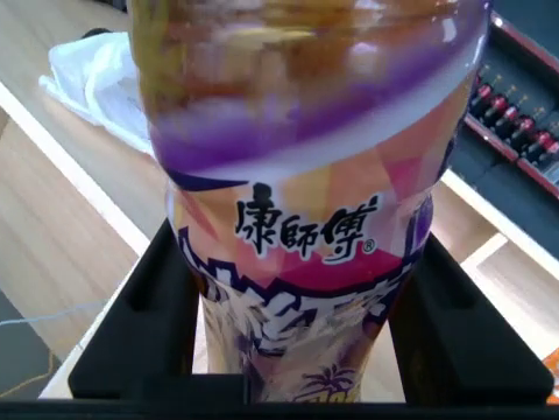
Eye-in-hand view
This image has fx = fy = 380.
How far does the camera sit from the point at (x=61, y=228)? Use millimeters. 1117 mm
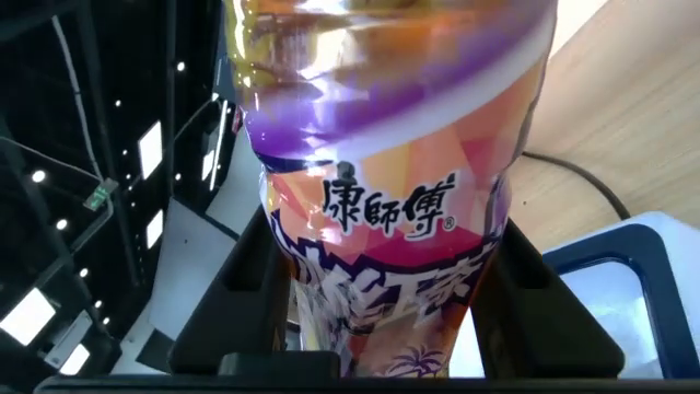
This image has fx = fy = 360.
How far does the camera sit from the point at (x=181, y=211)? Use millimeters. 583 mm
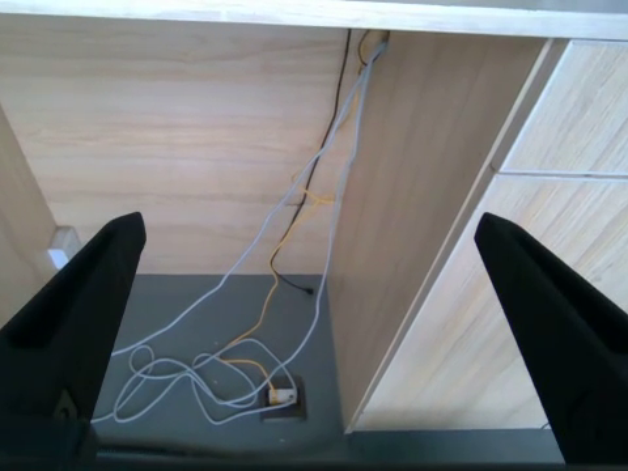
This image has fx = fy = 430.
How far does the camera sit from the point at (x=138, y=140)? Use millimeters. 973 mm
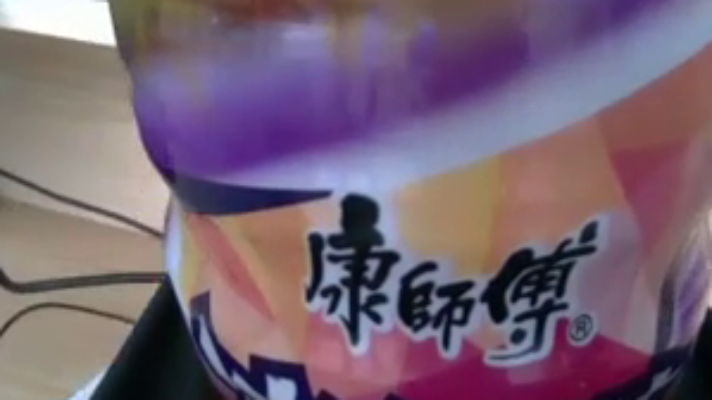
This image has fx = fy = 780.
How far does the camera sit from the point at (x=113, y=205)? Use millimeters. 521 mm
